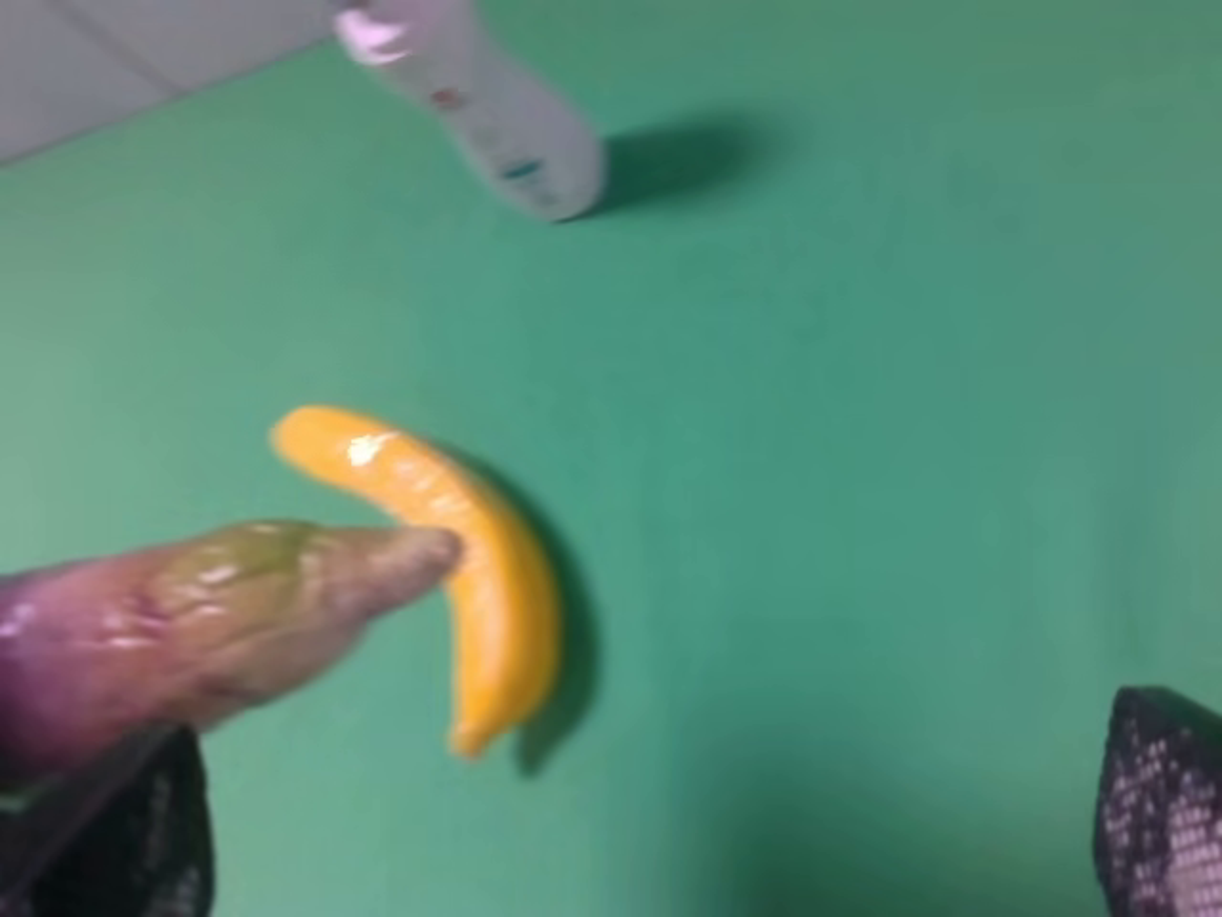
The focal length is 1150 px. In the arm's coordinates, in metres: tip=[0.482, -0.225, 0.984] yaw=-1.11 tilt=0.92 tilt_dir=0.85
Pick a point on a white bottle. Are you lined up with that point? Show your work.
White bottle: pixel (485, 107)
Where the gripper would land, going straight down: (1024, 910)
Error right in the image ≈ -0.144 m
Error up in the image ≈ 0.288 m
Image right, in the arm's axes = (cos(yaw), sin(yaw)) = (cos(-1.11), sin(-1.11)) = (0.445, -0.896)
Image up, in the arm's axes = (-sin(yaw), cos(yaw)) = (0.896, 0.445)
Move = error right × image right + error up × image up = -0.144 × (0.445, -0.896) + 0.288 × (0.896, 0.445) = (0.194, 0.257) m
Target = tip + move = (0.482, -0.225) + (0.194, 0.257) = (0.676, 0.032) m
Length of the move = √(0.194² + 0.257²) = 0.322 m
Lined up (within 0.02 m)? 0.322 ≥ 0.02, so no
